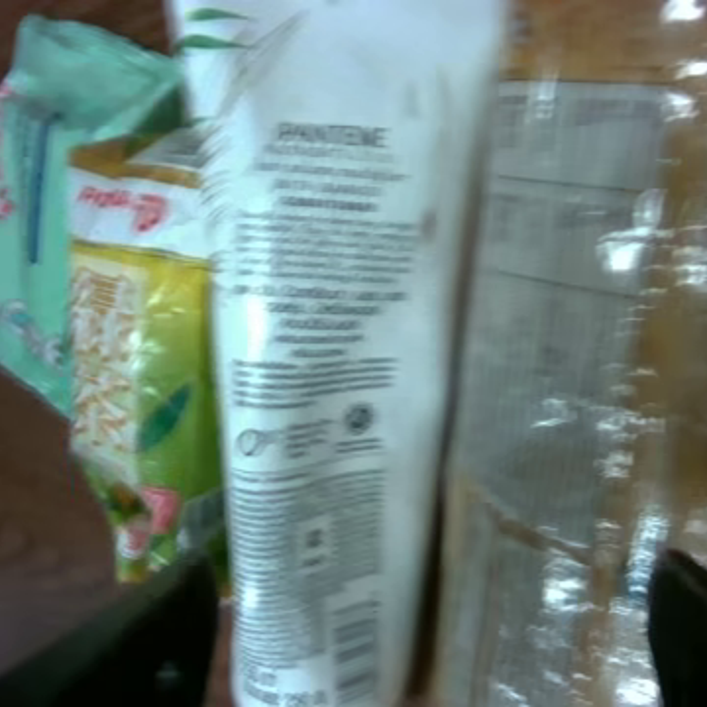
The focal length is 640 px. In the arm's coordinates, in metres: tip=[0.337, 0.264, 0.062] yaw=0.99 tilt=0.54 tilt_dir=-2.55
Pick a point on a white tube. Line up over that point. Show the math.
White tube: pixel (342, 105)
Going straight down, the gripper lands at: (515, 495)
Gap right in the image: about -0.042 m
Gap up in the image: about 0.074 m
Image right, in the arm's axes = (cos(yaw), sin(yaw)) = (cos(0.99), sin(0.99)) = (0.549, 0.836)
Image up, in the arm's axes = (-sin(yaw), cos(yaw)) = (-0.836, 0.549)
Move = gap right * image right + gap up * image up = -0.042 * (0.549, 0.836) + 0.074 * (-0.836, 0.549) = (-0.085, 0.006) m
Goal = tip + move = (0.337, 0.264) + (-0.085, 0.006) = (0.252, 0.270) m
Length of the move = sqrt((-0.085)^2 + 0.006^2) = 0.085 m
Lined up already (within 0.02 m)? 0.085 >= 0.02, so no
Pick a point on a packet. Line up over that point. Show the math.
Packet: pixel (89, 87)
Going straight down, the gripper lands at: (515, 495)
Gap right in the image: about -0.151 m
Gap up in the image: about 0.089 m
Image right, in the arm's axes = (cos(yaw), sin(yaw)) = (cos(0.99), sin(0.99)) = (0.549, 0.836)
Image up, in the arm's axes = (-sin(yaw), cos(yaw)) = (-0.836, 0.549)
Move = gap right * image right + gap up * image up = -0.151 * (0.549, 0.836) + 0.089 * (-0.836, 0.549) = (-0.157, -0.077) m
Goal = tip + move = (0.337, 0.264) + (-0.157, -0.077) = (0.180, 0.187) m
Length of the move = sqrt((-0.157)^2 + (-0.077)^2) = 0.175 m
Lined up already (within 0.02 m)? 0.175 >= 0.02, so no
